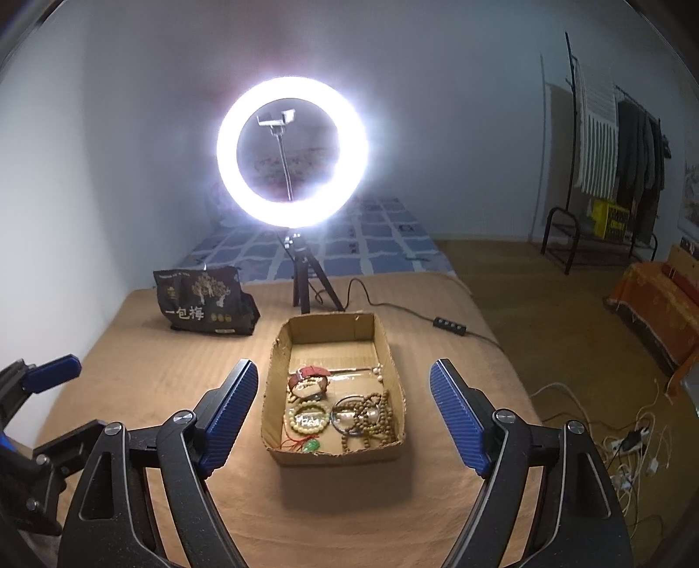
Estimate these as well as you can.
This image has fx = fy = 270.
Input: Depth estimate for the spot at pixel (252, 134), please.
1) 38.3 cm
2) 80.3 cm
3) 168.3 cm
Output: 1)
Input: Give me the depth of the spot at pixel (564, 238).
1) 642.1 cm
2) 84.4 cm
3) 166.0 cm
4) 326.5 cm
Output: 3)
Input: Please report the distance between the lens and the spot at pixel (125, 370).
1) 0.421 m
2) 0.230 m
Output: 1)
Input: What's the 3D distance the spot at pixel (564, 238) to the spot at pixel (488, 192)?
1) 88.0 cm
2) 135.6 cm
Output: 1)
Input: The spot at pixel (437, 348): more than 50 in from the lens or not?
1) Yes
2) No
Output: 2)
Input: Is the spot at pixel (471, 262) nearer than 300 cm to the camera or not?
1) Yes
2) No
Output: 1)
